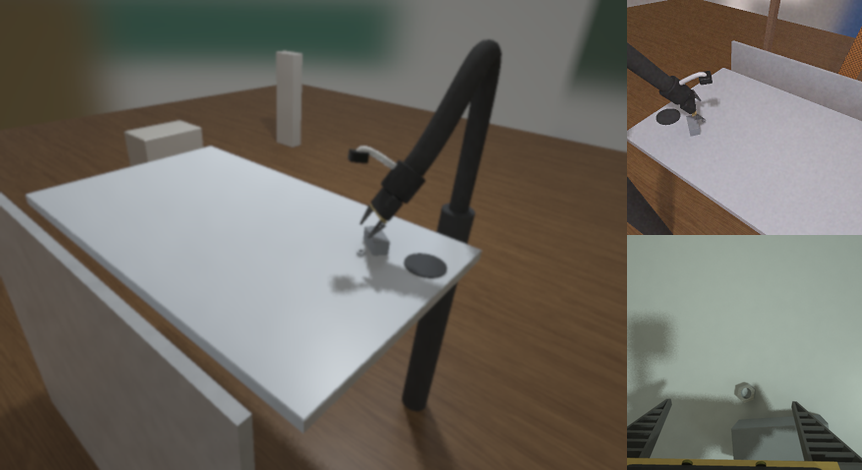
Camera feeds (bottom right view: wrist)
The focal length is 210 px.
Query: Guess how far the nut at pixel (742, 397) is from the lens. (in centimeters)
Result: Approximately 20.1 cm.
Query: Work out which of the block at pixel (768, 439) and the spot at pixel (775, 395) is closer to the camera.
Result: the block at pixel (768, 439)
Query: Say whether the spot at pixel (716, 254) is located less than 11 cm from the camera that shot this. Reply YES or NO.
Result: NO
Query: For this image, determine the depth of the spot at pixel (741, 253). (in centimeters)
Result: Depth: 22.3 cm.
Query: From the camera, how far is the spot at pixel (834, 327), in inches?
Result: It's about 7.9 in away.
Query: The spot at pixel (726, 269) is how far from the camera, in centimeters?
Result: 22.4 cm from the camera.
